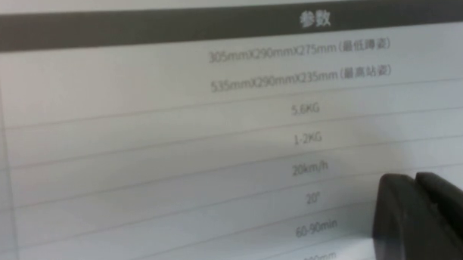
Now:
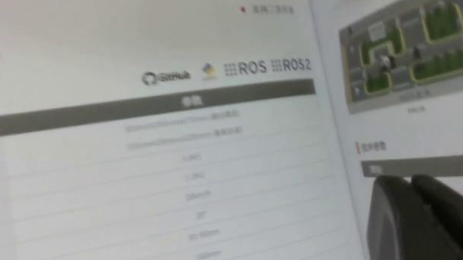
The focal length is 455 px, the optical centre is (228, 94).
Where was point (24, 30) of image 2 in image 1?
out of view
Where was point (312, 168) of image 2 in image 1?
out of view
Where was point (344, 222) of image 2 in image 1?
out of view
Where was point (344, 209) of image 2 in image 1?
out of view
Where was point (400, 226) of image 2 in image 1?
on the gripper
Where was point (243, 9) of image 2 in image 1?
out of view
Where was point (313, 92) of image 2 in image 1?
out of view
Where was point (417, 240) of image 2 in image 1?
on the gripper
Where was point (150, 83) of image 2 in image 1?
out of view
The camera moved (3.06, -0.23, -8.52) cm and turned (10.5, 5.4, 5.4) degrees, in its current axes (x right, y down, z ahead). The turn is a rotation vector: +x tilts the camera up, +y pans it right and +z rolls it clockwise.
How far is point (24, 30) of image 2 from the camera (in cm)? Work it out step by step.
Match in image 1: out of view, so can't triangulate
Depth ≈ 20.3 cm
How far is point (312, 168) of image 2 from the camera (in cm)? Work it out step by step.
Match in image 1: out of view, so can't triangulate
Depth ≈ 25.0 cm
